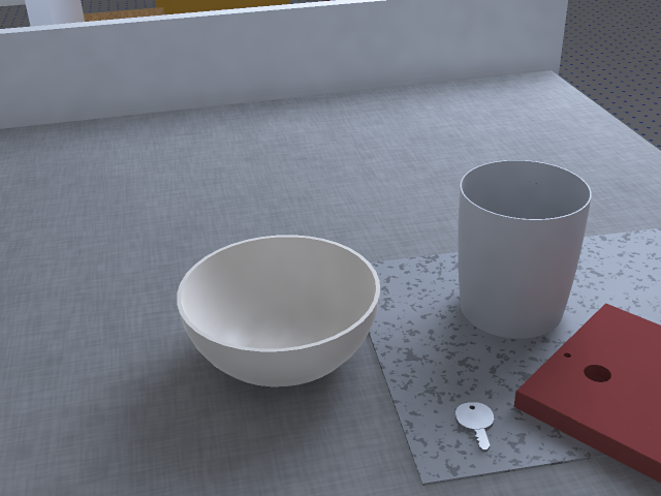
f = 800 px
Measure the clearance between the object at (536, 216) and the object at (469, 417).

roughly 8.1 centimetres

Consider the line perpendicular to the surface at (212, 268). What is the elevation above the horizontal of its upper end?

roughly 8 degrees

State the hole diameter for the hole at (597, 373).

roughly 1.8 centimetres

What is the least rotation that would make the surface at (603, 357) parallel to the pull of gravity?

roughly 90 degrees

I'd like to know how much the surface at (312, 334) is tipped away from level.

roughly 6 degrees

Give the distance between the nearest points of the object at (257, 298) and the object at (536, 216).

roughly 7.1 centimetres

